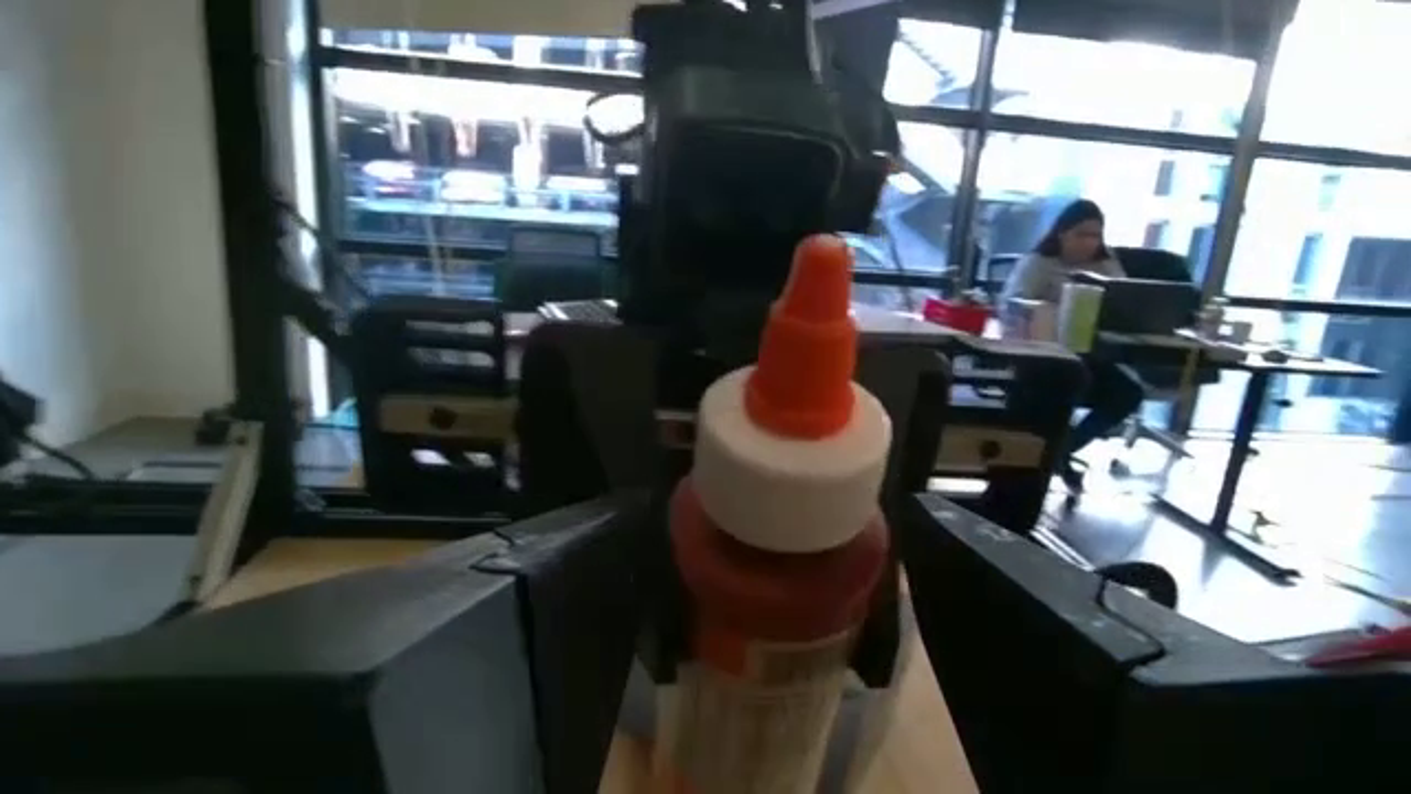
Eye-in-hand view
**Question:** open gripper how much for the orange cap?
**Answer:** Somewhere near 1.2cm.

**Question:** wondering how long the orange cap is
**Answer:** I'd guess 2.6cm.

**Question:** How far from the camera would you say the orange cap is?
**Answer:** Looks like 9.4cm.

